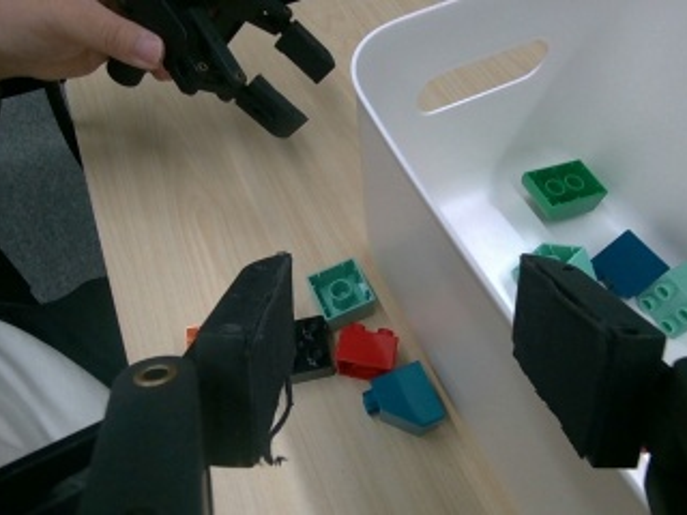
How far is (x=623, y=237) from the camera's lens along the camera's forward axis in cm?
27.3

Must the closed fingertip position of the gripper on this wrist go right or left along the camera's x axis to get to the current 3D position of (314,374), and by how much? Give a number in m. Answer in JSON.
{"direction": "left", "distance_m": 0.030}

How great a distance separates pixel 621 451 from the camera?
0.231 feet

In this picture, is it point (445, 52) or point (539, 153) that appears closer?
point (445, 52)

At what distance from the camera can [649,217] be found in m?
0.288

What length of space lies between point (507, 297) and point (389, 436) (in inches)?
4.40

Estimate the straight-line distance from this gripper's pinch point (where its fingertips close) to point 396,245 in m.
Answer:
0.113

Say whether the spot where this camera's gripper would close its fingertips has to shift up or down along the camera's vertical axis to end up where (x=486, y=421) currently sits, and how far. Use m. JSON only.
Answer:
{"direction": "down", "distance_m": 0.069}

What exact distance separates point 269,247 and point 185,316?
0.069 m

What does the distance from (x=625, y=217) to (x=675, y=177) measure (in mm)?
46

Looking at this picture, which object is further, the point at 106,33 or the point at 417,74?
the point at 106,33

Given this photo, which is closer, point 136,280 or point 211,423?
point 211,423

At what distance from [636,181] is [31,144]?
140.9cm

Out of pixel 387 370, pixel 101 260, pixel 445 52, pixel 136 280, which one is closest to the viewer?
pixel 445 52

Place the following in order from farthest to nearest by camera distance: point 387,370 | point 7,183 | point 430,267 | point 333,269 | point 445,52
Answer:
point 7,183 → point 333,269 → point 387,370 → point 445,52 → point 430,267

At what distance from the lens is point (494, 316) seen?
0.466ft

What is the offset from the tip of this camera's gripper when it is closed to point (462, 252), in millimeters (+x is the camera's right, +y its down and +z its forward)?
(23, -8, 29)

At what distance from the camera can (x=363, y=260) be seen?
0.311 m

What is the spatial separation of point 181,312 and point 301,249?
0.086m

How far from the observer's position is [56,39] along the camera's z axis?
0.868 ft

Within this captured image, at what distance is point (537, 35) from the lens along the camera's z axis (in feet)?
0.788

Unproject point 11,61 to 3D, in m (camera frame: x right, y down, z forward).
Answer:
(-0.196, -0.117, 0.284)

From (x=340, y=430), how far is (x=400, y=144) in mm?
163

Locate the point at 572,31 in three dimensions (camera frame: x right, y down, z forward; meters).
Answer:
(0.125, -0.124, 0.248)

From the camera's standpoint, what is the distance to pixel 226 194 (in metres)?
0.346

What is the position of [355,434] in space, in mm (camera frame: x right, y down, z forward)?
(7, 98, 258)

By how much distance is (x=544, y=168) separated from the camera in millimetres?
304
